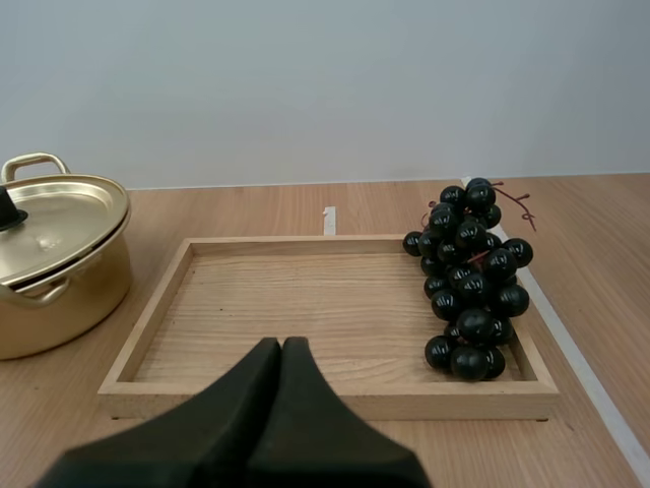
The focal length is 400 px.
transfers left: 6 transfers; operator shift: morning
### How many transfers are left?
There are 6 transfers left.

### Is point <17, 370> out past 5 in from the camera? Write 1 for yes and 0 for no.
1

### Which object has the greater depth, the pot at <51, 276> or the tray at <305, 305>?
The tray, by depth.

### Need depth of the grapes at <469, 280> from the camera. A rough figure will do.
The camera is 10 in from the grapes at <469, 280>.

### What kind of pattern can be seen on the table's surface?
The table has a light brown wood-grain pattern.

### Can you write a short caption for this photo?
A robot's black gripper faces a wooden tray with dark grapes on its right side and a golden pot to the left.

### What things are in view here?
In view are a gold-coloured lidded pot, a wooden tray, a bunch of black grapes, strips of pale tape, a wooden table and the black gripper fingers.

